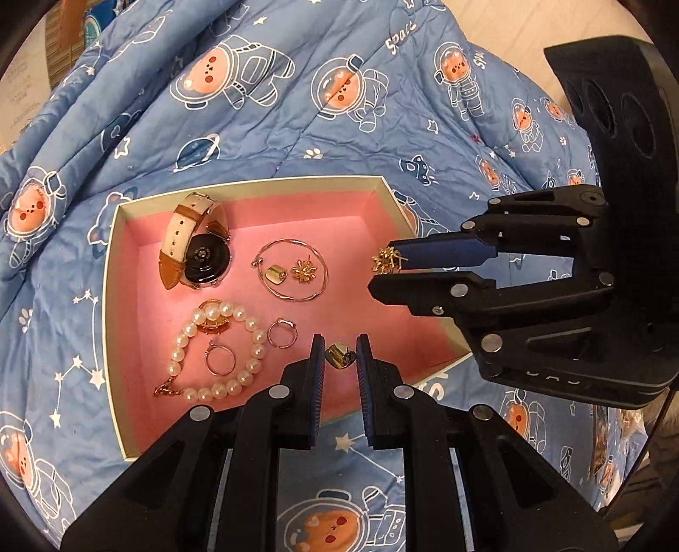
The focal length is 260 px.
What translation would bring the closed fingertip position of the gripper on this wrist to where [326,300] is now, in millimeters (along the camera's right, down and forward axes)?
(-9, -16, 55)

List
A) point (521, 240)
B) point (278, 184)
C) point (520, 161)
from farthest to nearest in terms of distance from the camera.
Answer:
point (520, 161)
point (278, 184)
point (521, 240)

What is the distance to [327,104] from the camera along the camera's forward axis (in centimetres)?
23.7

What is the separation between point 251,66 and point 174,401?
0.263 meters

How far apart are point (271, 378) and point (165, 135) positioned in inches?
8.67

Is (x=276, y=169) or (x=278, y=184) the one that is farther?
(x=276, y=169)

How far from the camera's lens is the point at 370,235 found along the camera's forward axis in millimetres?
226

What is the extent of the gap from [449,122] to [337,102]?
20.4cm

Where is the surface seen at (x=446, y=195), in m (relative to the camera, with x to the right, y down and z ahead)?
(0.134, -0.099, 0.296)

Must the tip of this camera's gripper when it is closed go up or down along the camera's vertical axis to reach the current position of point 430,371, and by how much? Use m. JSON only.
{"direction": "down", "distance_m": 0.026}

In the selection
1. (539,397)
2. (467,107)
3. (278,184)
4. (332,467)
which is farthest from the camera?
(467,107)

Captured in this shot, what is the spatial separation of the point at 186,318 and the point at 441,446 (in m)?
0.157

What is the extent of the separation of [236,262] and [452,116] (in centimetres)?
37.6

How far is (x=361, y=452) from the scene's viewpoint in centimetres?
13.9

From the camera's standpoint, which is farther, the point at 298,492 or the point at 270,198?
the point at 270,198

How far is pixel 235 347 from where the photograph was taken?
15.0cm

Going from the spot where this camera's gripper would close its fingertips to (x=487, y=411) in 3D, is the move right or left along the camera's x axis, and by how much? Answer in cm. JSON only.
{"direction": "right", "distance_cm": 4.6}

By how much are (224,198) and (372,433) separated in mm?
159

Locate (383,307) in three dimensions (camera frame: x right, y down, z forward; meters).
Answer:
(0.034, 0.025, 0.196)

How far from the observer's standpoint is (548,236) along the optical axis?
0.097m

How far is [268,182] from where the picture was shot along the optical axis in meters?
0.161

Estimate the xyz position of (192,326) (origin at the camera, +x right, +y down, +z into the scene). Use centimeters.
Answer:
(-8.7, 3.1, 13.6)

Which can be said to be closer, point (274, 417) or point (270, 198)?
point (274, 417)

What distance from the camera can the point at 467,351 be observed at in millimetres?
141

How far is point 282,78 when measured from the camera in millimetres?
194

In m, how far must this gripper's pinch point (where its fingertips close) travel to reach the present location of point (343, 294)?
0.064

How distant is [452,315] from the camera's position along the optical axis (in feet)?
0.302
